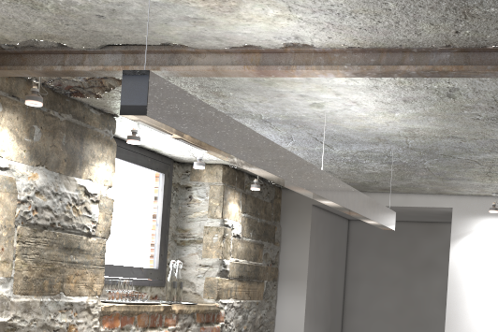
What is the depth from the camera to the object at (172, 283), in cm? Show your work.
Edges: (174, 259), (169, 302)
Physical size parallel to the image plane ≈ 30.1 cm
Size in pixels = √((174 − 169)² + (302 − 259)²) = 43 px
Focal length ≈ 830 px
Distance = focal length × physical size / size in pixels = 830 × 30.1 / 43 = 581.0 cm
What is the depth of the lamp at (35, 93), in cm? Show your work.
Edges: (33, 78), (33, 107)
Physical size parallel to the image plane ≈ 13.4 cm
Size in pixels = 107 − 78 = 29 px
Distance = focal length × physical size / size in pixels = 830 × 13.4 / 29 = 383.5 cm
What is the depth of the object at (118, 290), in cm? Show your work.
Edges: (102, 292), (135, 292)
Physical size parallel to the image plane ≈ 20.7 cm
Size in pixels = 135 − 102 = 33 px
Distance = focal length × physical size / size in pixels = 830 × 20.7 / 33 = 520.6 cm
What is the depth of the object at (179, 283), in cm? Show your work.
Edges: (180, 259), (178, 302)
Physical size parallel to the image plane ≈ 30.2 cm
Size in pixels = √((180 − 178)² + (302 − 259)²) = 43 px
Distance = focal length × physical size / size in pixels = 830 × 30.2 / 43 = 582.9 cm
